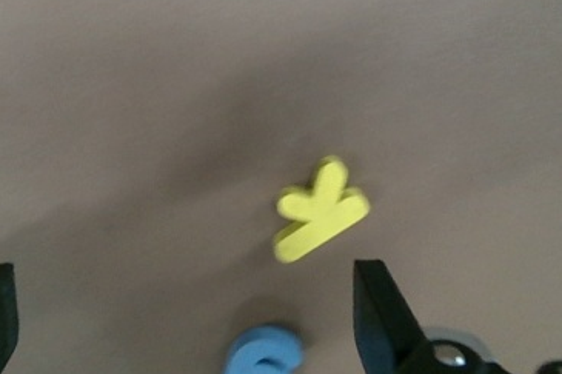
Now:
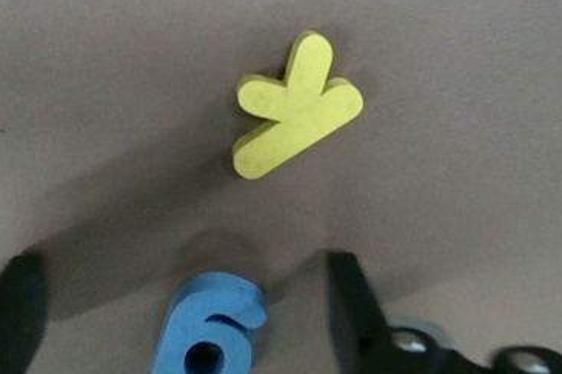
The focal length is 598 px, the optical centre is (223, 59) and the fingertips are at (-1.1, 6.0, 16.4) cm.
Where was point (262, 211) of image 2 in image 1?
[298, 282]
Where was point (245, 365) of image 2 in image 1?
out of view
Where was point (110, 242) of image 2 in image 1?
[185, 306]
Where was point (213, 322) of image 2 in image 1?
[263, 364]
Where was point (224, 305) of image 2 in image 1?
[271, 351]
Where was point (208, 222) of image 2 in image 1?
[257, 290]
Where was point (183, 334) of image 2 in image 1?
[241, 373]
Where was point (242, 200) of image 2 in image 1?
[282, 275]
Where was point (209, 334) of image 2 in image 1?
[260, 372]
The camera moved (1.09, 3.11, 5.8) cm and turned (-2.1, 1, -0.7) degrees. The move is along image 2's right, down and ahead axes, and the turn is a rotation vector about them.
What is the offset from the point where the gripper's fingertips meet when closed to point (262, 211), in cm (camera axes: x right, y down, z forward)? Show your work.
Match in image 1: (298, 282)
Lens distortion: small
With the camera's turn undone = (298, 282) rotated by (2.1, -1, 0.7) degrees = (284, 258)
Shift in y = 258 − 211 = 47 px
Pixels from centre = 258 − 59 = 199 px
Depth = (focal length × move down − pixels from centre × move ahead) ÷ shift = (598 × 3.11 − 199 × 5.8) ÷ 47 = (1859.78 − 1154.2) ÷ 47 = 705.58 ÷ 47 = 15.0 cm
Right of the camera = (x − centre x) × depth ÷ focal length = (262 − 223) × 15.0 ÷ 598 = 1.0 cm
Down from the camera = (y − centre y) × depth ÷ focal length = (211 − 59) × 15.0 ÷ 598 = 3.8 cm
From the fingertips = (right, down, depth) − fingertips = (1.0, 3.8, 15.0) − (-1.1, 6.0, 16.4) = (2.1, -2.2, -1.4) cm
If I closed now, would that point be between the fingertips? no
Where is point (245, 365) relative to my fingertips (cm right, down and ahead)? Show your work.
Match in image 1: out of view, so can't triangulate
Depth ≈ 14.5 cm
Right of the camera = (x − centre x) × depth ÷ focal length = (245 − 223) × 14.5 ÷ 598 = 0.5 cm
Down from the camera = (y − centre y) × depth ÷ focal length = (365 − 59) × 14.5 ÷ 598 = 7.4 cm
From the fingertips = (right, down, depth) − fingertips = (0.5, 7.4, 14.5) − (-1.1, 6.0, 16.4) = (1.6, 1.4, -1.9) cm
If I closed now, would that point be between the fingertips? maybe
